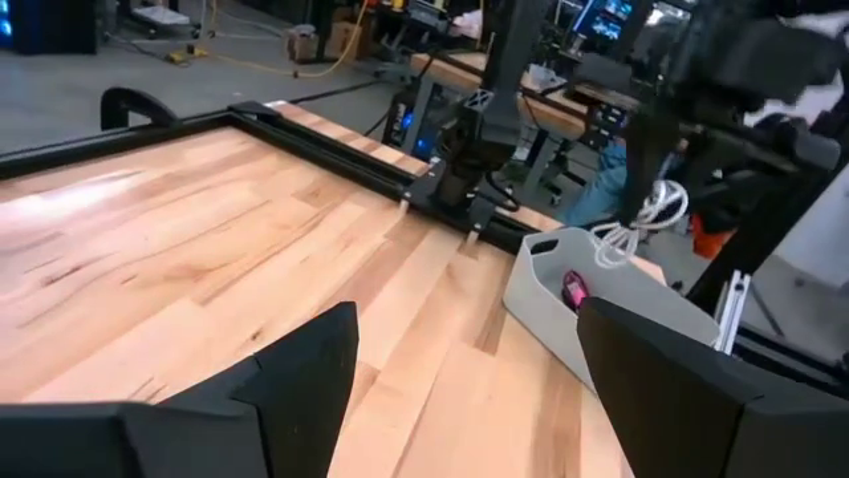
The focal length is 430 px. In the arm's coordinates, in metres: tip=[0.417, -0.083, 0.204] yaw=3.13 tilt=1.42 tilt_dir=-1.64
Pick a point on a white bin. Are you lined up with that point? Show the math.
White bin: at (624, 284)
Going straight down, the gripper lands: below the picture
Error right in the picture: about 0.279 m
Error up in the picture: about 0.329 m
Picture right, in the arm's axes = (cos(yaw), sin(yaw)) = (cos(3.13), sin(3.13)) = (-1.000, 0.012)
Picture up, in the arm's axes = (-sin(yaw), cos(yaw)) = (-0.012, -1.000)
Move = error right * picture right + error up * picture up = 0.279 * (-1.000, 0.012) + 0.329 * (-0.012, -1.000) = (-0.283, -0.326) m
Target = tip + move = (0.417, -0.083) + (-0.283, -0.326) = (0.134, -0.409) m
Distance to move = sqrt((-0.283)^2 + (-0.326)^2) = 0.432 m
Lined up (within 0.02 m)? 0.432 >= 0.02, so no
